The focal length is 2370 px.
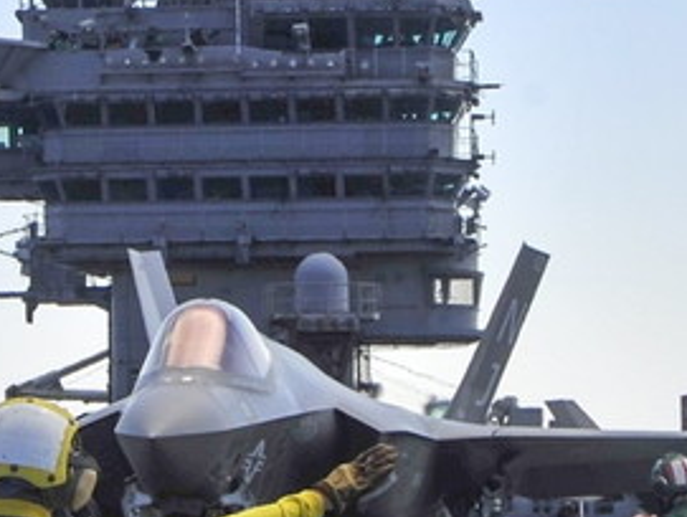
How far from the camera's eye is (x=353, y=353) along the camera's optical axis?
197 ft

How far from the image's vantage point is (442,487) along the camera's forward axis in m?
27.7

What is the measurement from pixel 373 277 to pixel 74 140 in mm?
8544

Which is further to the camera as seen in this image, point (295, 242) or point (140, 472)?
point (295, 242)

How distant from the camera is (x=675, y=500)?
16056 mm

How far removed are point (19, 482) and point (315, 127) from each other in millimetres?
54097

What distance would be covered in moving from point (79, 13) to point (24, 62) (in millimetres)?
3211

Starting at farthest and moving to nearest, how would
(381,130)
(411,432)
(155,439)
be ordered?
(381,130)
(411,432)
(155,439)

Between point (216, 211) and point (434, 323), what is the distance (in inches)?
254

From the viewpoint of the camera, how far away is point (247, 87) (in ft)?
197

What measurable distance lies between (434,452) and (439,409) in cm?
2103

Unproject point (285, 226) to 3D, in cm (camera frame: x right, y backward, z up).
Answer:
(-148, -6035, 81)

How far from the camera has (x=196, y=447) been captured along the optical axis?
20.6 m

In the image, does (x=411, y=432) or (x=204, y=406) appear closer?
(x=204, y=406)

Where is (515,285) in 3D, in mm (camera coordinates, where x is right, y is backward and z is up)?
(2791, -38529, -432)

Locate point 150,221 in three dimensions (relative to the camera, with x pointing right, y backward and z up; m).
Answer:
(-4.93, -60.75, 0.94)

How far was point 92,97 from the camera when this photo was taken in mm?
60953

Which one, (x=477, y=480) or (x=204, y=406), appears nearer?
(x=204, y=406)

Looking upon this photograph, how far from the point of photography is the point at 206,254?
198 ft

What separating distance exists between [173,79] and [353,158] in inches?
199

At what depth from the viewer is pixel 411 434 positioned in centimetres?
2578

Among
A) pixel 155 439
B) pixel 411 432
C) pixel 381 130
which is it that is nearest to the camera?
pixel 155 439

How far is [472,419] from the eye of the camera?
37.3 meters
